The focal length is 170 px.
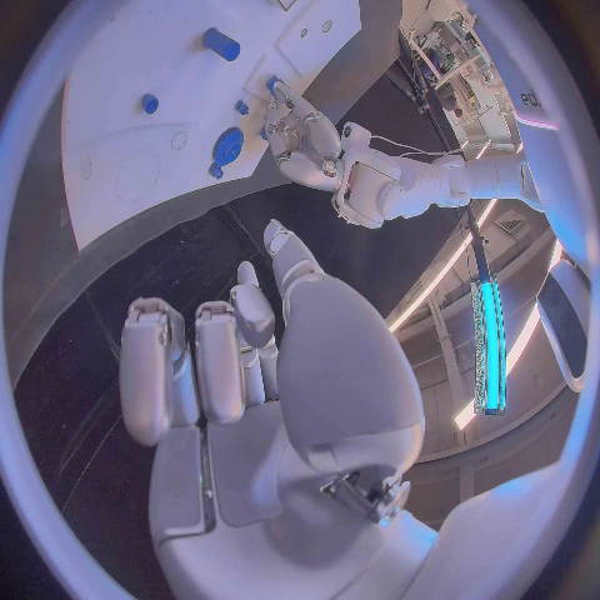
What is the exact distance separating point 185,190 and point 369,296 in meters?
1.251

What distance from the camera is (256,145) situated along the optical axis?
31.2 centimetres

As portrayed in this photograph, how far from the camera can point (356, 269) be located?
1.139 meters

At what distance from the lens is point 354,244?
106.7 centimetres

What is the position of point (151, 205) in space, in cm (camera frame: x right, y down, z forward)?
(-21.7, -11.4, 18.5)

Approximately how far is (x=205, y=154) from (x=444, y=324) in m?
3.070

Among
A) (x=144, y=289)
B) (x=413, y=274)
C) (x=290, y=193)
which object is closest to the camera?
(x=144, y=289)

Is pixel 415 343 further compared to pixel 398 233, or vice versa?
pixel 415 343

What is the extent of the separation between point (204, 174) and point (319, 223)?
0.859 meters

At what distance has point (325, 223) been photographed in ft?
3.336

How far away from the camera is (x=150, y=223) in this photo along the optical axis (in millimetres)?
208

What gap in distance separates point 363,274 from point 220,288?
0.942 metres

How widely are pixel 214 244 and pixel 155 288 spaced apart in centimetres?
37.8

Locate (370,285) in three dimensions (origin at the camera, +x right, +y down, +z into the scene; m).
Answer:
(0.566, -0.083, 1.185)

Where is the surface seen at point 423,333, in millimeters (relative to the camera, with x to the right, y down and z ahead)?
(2270, 477, 2455)

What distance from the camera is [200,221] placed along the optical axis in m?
0.825

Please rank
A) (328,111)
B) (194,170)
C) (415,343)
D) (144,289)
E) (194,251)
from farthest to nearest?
(415,343), (194,251), (144,289), (328,111), (194,170)

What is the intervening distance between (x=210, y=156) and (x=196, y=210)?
0.395ft

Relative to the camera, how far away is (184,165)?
0.190 metres

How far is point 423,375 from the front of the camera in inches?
90.79

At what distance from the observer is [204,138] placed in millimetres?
183

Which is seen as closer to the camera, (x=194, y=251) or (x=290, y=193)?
(x=194, y=251)

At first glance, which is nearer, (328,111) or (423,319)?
(328,111)
